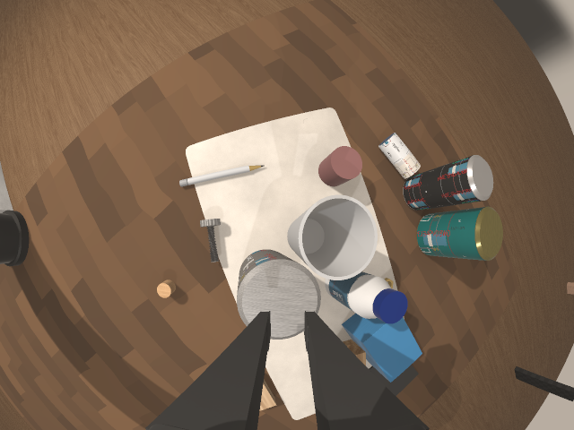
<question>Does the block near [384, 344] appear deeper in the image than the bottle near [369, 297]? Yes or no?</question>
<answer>Yes.</answer>
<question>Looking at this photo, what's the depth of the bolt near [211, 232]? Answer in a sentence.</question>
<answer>In this image, the depth of the bolt near [211, 232] is roughly 27.6 cm.</answer>
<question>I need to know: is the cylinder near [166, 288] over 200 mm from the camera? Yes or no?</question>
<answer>Yes.</answer>
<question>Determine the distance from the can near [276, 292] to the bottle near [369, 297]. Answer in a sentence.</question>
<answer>The distance separating the can near [276, 292] and the bottle near [369, 297] is roughly 9.0 cm.</answer>
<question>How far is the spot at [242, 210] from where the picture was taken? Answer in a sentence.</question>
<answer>The spot at [242, 210] is at a depth of 30.0 cm.</answer>
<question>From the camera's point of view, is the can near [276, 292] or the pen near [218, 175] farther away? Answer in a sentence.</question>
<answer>Of the pen near [218, 175] and the can near [276, 292], the camera is farther from the pen.</answer>
